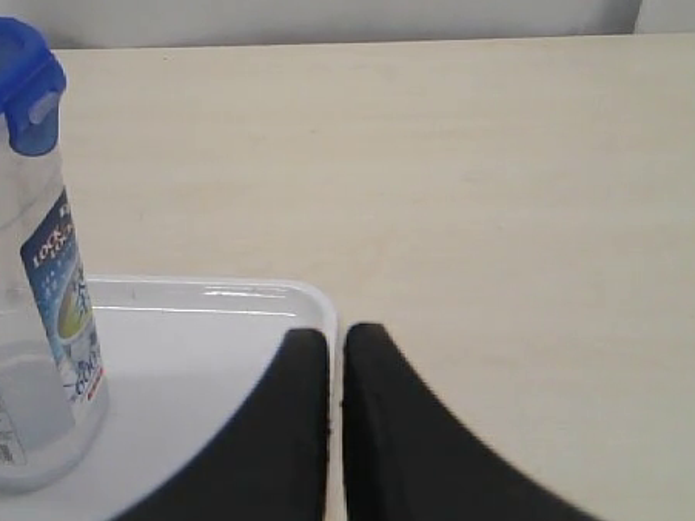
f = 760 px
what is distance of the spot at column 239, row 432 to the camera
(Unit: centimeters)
The estimated depth of the spot at column 239, row 432 from the camera is 8.4 centimeters.
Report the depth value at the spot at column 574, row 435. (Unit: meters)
From the lens, the spot at column 574, row 435 is about 0.343 meters away.
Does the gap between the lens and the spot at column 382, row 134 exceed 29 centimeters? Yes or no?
Yes.
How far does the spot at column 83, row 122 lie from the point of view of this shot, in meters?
The spot at column 83, row 122 lies at roughly 0.567 meters from the camera.
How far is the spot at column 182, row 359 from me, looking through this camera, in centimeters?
The spot at column 182, row 359 sits 37.3 centimeters from the camera.
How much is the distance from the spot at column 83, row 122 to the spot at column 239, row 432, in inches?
The spot at column 83, row 122 and the spot at column 239, row 432 sit about 21.0 inches from each other.
